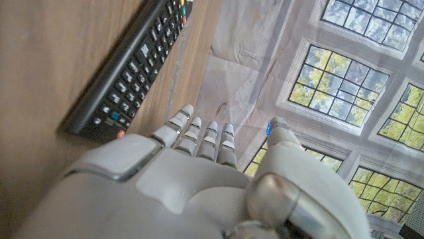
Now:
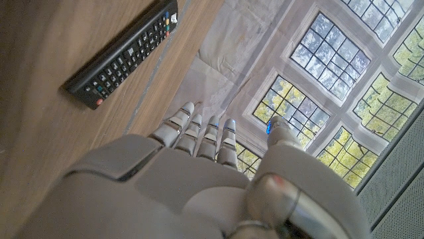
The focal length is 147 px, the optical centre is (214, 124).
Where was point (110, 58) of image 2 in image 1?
[119, 66]
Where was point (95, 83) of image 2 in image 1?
[106, 109]
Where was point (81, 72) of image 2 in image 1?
[83, 98]
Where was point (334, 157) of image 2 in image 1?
[405, 124]
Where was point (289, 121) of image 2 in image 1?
[336, 96]
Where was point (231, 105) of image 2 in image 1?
[261, 97]
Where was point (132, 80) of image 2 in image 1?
[153, 96]
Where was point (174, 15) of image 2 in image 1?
out of view
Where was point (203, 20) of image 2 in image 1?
[211, 8]
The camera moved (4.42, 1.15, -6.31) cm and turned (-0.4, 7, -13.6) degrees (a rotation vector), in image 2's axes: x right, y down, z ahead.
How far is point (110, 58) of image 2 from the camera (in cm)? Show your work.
Match in image 1: (119, 66)
Lens distortion: small, but non-square pixels can throw off triangulation
Depth by eye ≈ 15.4 cm
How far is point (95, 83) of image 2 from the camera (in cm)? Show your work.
Match in image 1: (106, 109)
Lens distortion: small
Without the rotation = (106, 109) rotated by (0.4, -7, 13.6) degrees = (83, 76)
Disparity in x = 83 − 95 = -12 px
Pixels from centre = 83 − 214 = -131 px
Depth = (focal length × move right − pixels from centre × move ahead) / disparity = (147 × 4.42 − (-131) × (-6.31)) / (-12) = (649.74 − 826.61) / (-12) = -176.87 / (-12) = 14.7 cm
